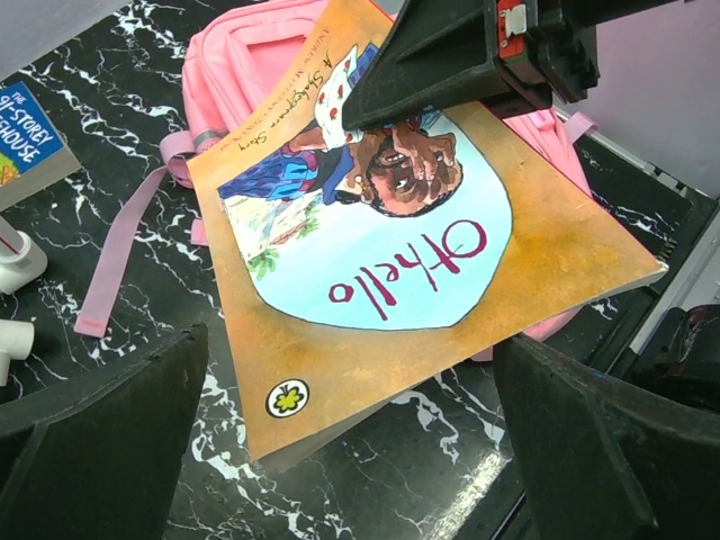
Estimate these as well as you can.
Is the surface at (x=539, y=307) farther from the camera than the surface at (x=71, y=312), or is it the other way around? the surface at (x=71, y=312)
Does the surface at (x=630, y=351) appear deeper in the image than the surface at (x=488, y=34)? Yes or no? yes
The surface at (x=633, y=126) is how far from the flat pink strap at (x=118, y=253)? Measure in centimetres. about 59.6 centimeters
